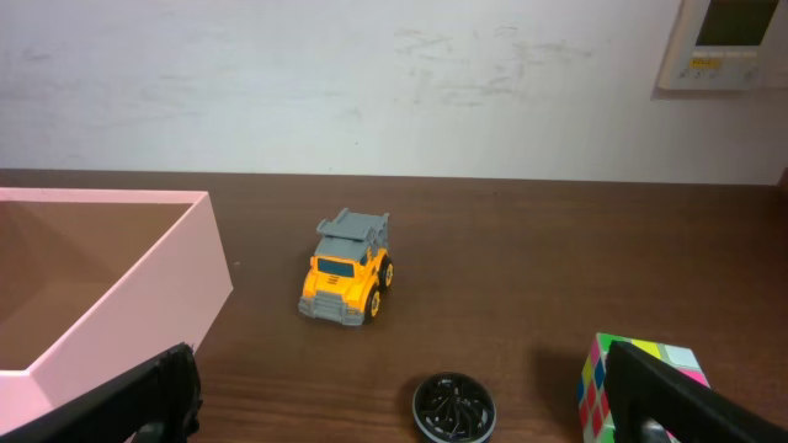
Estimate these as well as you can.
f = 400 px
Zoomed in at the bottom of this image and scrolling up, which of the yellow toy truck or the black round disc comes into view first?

the black round disc

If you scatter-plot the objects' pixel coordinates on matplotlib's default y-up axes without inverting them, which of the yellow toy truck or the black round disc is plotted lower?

the yellow toy truck

